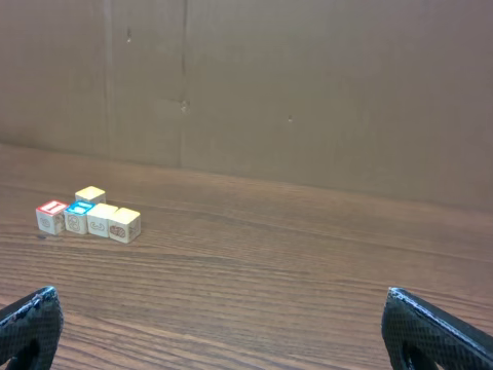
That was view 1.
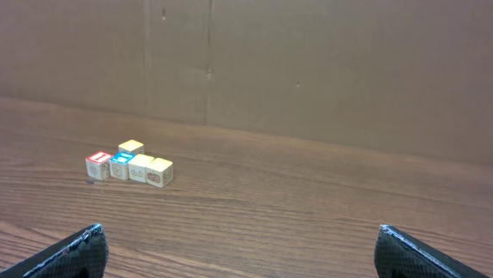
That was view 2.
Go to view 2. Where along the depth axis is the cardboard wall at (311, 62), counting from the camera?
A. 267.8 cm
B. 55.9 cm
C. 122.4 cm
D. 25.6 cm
B.
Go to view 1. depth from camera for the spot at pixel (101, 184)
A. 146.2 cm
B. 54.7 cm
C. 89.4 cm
B.
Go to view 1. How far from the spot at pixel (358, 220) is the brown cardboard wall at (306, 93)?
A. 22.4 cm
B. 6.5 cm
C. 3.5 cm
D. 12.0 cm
A.
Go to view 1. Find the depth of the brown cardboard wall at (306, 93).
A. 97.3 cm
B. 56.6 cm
B.
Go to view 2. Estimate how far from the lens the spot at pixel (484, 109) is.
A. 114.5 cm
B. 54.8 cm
B.
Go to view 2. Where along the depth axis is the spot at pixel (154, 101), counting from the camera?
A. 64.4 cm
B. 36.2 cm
A.
